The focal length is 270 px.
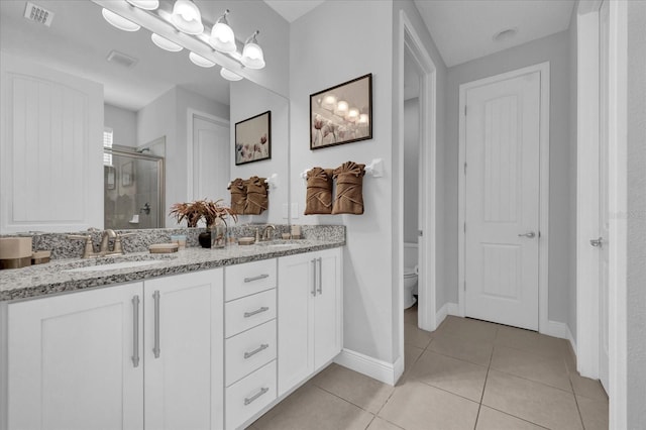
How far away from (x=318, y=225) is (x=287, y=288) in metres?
0.65

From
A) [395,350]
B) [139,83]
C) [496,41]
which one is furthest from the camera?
[496,41]

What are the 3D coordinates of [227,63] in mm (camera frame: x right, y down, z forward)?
(-623, -992, 1791)

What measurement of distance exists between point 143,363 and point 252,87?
1771 millimetres

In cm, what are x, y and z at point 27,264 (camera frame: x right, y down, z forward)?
(-108, 18, 100)

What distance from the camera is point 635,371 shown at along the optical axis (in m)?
0.87

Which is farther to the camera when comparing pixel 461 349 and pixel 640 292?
pixel 461 349

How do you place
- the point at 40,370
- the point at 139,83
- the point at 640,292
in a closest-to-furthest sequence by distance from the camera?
the point at 40,370
the point at 640,292
the point at 139,83

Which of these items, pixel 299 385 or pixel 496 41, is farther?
pixel 496 41

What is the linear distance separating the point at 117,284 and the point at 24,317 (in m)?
0.20

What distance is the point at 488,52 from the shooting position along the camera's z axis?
266 cm

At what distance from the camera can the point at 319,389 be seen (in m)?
1.63

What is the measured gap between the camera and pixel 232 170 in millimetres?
1935

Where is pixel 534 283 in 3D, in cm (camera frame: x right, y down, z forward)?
(190, 61, 246)

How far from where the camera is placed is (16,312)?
2.23ft

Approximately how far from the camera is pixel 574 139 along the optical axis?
2012 millimetres

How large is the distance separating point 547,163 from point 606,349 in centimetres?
150

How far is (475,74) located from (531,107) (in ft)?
2.06

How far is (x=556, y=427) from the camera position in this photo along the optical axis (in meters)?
1.33

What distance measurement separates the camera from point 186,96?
1644 millimetres

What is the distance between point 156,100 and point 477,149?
2.71 metres

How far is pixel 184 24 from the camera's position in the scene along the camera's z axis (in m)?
1.48
